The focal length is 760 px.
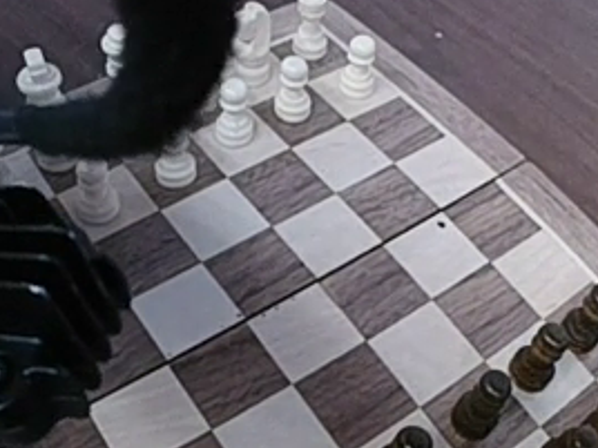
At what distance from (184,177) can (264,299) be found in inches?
2.43

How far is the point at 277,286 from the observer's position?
267mm

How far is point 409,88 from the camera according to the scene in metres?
0.340

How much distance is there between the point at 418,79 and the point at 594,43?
15.1 centimetres

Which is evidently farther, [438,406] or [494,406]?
[438,406]

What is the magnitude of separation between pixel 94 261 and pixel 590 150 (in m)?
0.315

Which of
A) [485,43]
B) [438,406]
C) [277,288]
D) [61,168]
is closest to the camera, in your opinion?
[438,406]

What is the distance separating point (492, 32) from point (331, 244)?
0.208m

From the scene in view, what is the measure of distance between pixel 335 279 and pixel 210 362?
0.055 metres

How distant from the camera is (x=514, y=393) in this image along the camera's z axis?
0.249m

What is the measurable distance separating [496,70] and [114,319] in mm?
331

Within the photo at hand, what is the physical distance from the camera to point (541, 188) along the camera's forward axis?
30.8cm

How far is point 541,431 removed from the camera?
9.48 inches

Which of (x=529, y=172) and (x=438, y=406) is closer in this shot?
(x=438, y=406)

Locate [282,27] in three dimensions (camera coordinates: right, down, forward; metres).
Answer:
(-0.006, -0.096, 0.364)

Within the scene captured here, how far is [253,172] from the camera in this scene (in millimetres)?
301

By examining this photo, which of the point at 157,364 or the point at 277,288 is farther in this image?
the point at 277,288

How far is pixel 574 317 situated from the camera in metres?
0.259

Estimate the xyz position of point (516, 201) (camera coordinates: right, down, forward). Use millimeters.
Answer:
(89, -10, 303)

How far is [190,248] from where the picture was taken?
274mm

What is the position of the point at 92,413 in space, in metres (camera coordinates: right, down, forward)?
(-0.065, 0.061, 0.230)

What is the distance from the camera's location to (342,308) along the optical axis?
0.864 feet

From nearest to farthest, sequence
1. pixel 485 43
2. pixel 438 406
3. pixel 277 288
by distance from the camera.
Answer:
pixel 438 406, pixel 277 288, pixel 485 43
